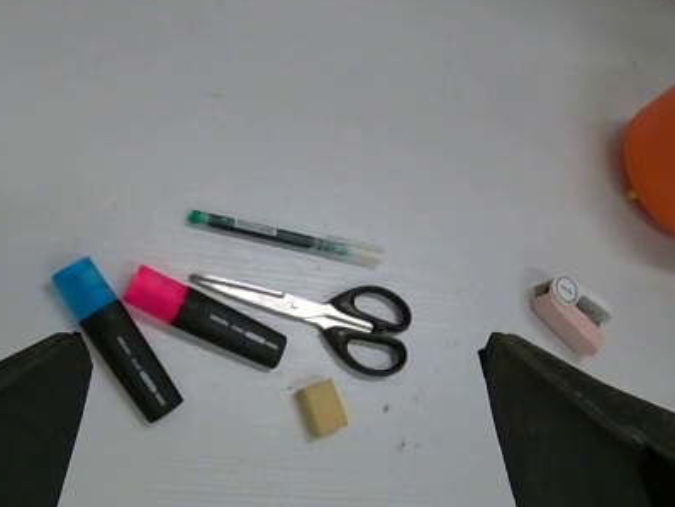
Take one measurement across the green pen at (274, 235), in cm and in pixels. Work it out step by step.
Physical size: about 14.3 cm
Edge pixels: (187, 217), (381, 258)
Size in pixels = sqrt((381 - 187)^2 + (258 - 217)^2) = 198 px
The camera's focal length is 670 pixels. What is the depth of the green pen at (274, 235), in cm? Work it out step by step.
Distance from the camera = focal length * physical size / size in pixels = 670 * 14.3 / 198 = 48.4 cm
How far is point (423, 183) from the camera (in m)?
0.524
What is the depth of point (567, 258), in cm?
55.8
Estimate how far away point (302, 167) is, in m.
0.487
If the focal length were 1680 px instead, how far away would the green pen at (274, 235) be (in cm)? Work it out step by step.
Distance from the camera = focal length * physical size / size in pixels = 1680 * 14.3 / 198 = 121.3 cm
